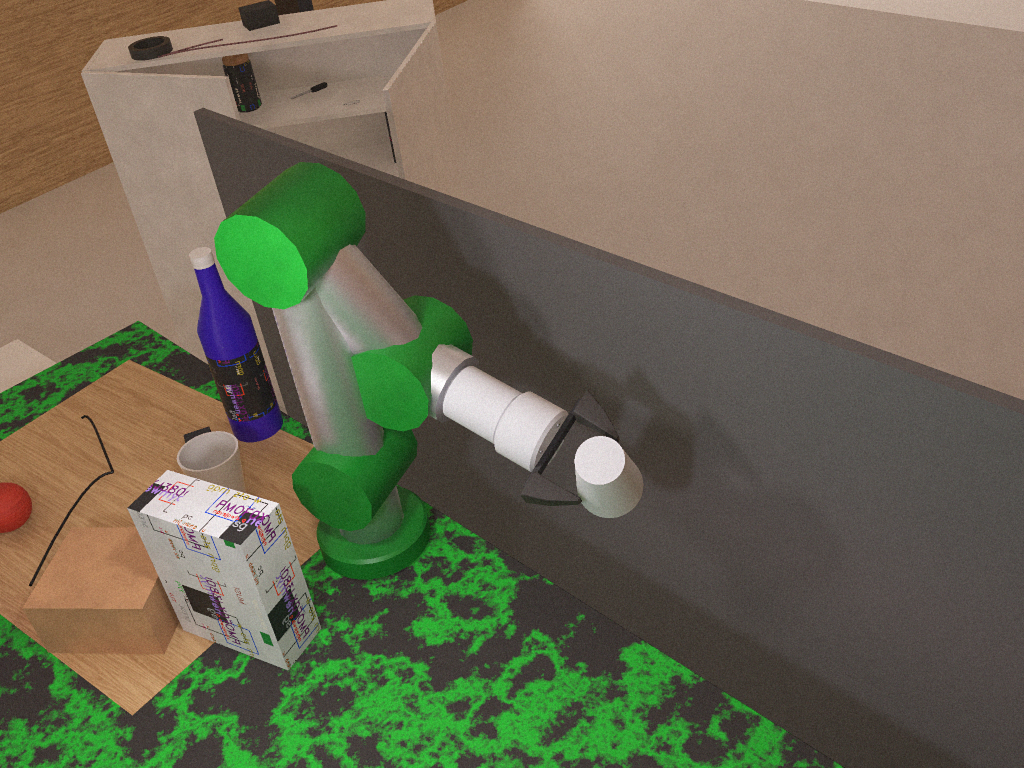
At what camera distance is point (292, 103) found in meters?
2.737

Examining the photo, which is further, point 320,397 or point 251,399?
point 251,399

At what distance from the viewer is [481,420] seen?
1.128 meters

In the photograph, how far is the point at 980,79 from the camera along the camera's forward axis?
168.25 inches

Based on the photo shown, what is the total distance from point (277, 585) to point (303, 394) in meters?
0.212

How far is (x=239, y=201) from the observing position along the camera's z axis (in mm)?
1857

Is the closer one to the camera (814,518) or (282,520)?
(282,520)

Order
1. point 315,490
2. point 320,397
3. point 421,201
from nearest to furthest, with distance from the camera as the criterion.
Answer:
point 320,397
point 315,490
point 421,201

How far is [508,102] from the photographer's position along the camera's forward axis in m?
4.654

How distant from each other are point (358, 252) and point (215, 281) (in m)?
0.385

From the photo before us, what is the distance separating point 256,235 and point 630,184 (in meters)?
3.004

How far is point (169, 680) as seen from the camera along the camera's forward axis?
1.199 meters

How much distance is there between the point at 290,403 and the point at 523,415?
116.3 cm

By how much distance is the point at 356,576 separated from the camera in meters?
1.285

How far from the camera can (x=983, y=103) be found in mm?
4089

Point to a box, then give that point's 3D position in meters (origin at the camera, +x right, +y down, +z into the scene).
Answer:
[227, 567], at (-0.304, 0.196, 1.110)

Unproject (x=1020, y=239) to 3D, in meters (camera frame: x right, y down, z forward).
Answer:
(1.601, -0.455, 3.270)

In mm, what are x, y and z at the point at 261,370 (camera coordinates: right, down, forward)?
(-360, -19, 1492)
